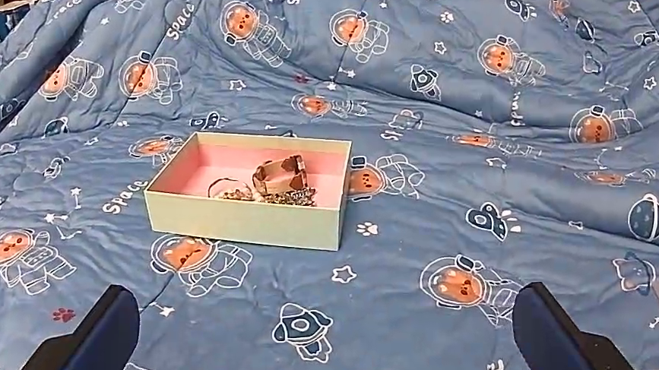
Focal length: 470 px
1. Is a gripper opening of 400 mm too small to fit around the pink-lined box at (217,160)?
No
2. If the camera stays put, does the pink-lined box at (217,160) need to go right or left to end up horizontally centred?
Right
